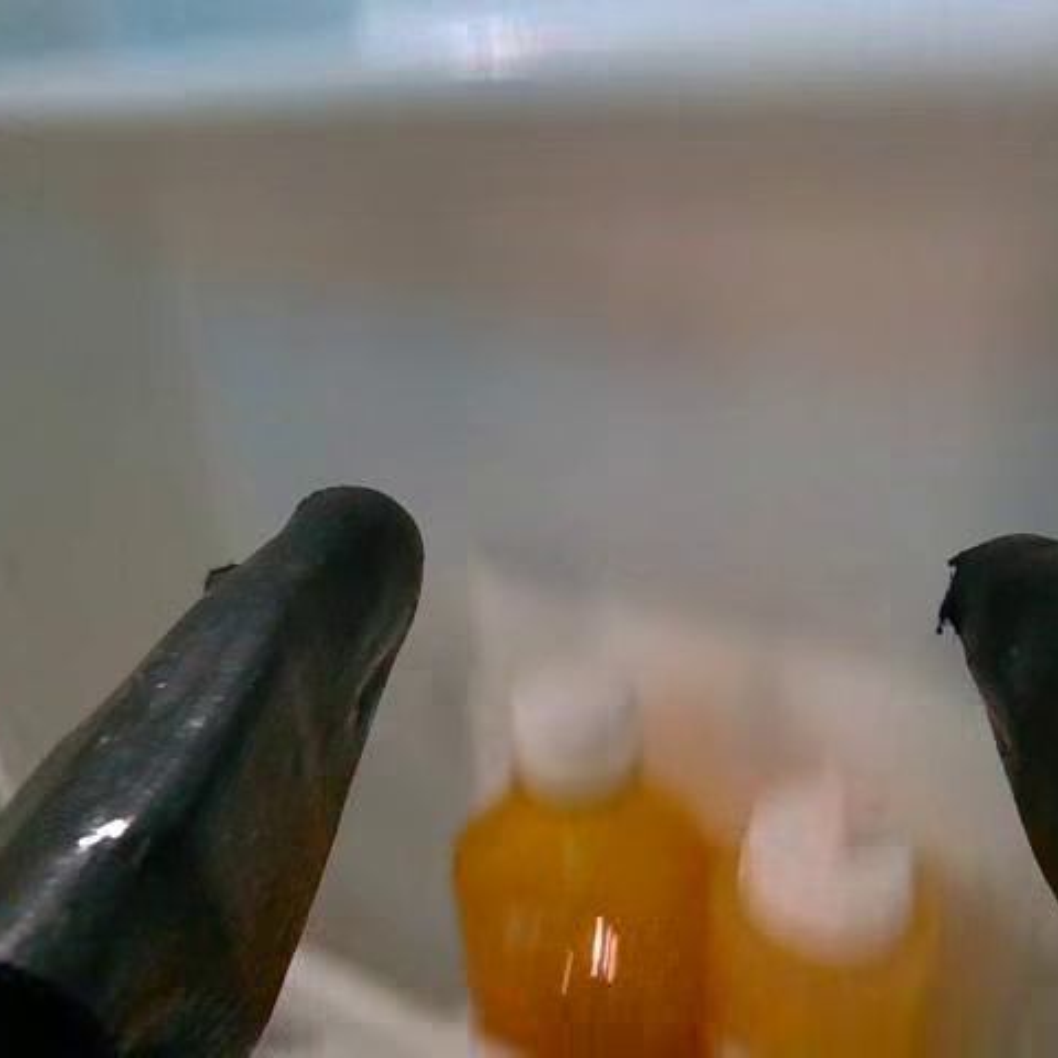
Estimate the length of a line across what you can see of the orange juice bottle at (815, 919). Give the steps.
Physical size ~ 4.3 cm
Endpoints: (713, 919), (937, 919)
Size in pixels = 937 - 713 = 224 px
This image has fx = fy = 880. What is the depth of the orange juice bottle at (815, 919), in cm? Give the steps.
Depth = focal length * physical size / size in pixels = 880 * 4.3 / 224 = 16.9 cm
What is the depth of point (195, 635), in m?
0.066
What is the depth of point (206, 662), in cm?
6.3
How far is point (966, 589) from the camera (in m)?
0.098
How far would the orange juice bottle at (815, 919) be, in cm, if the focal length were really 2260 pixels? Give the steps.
Depth = focal length * physical size / size in pixels = 2260 * 4.3 / 224 = 43.4 cm
